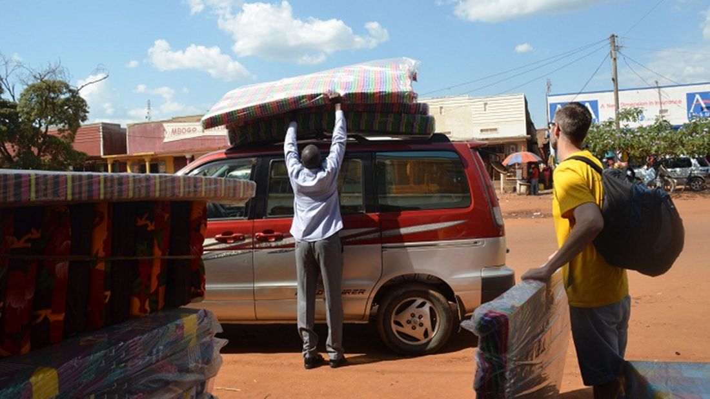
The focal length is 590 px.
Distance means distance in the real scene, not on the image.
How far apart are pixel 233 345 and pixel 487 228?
2771 millimetres

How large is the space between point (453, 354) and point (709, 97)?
37276 millimetres

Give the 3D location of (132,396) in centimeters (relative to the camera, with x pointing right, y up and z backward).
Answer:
(-72, -64, -191)

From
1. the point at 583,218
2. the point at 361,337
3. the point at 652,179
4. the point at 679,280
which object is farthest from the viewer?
the point at 652,179

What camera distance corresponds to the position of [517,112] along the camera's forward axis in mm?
34125

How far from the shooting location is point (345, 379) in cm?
475

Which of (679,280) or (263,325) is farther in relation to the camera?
(679,280)

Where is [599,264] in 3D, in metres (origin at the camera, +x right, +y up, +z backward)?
(1.32, -0.35, -3.16)

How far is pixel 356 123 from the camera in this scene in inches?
213

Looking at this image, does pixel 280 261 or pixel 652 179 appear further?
pixel 652 179

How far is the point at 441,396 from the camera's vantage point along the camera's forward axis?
431 centimetres

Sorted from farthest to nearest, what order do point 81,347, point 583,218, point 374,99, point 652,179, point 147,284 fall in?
1. point 652,179
2. point 374,99
3. point 583,218
4. point 147,284
5. point 81,347

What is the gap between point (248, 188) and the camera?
8.12ft

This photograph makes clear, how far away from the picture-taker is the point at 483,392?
2404mm

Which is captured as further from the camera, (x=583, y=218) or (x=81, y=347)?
(x=583, y=218)

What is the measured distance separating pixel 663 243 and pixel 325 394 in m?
2.62

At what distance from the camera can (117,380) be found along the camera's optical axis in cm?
185

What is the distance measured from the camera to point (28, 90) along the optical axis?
29906 mm

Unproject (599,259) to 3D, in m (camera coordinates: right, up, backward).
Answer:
(1.31, -0.32, -3.16)

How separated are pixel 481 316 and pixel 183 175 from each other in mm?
1279

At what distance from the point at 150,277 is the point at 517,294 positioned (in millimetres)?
1636

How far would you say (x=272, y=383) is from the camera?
184 inches

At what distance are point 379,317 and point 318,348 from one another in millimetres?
805
